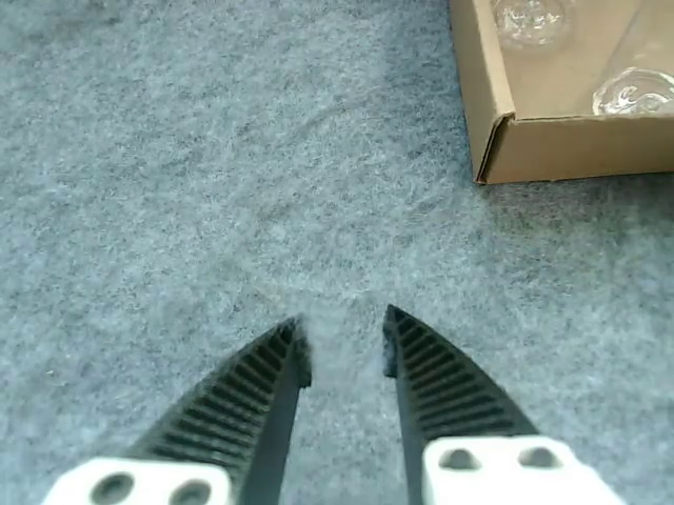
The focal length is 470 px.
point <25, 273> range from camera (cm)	18.4
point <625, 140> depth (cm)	14.9
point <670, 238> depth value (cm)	16.3
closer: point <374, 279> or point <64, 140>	point <374, 279>
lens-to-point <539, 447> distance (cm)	7.8
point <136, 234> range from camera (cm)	18.5
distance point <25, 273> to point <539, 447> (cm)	18.7
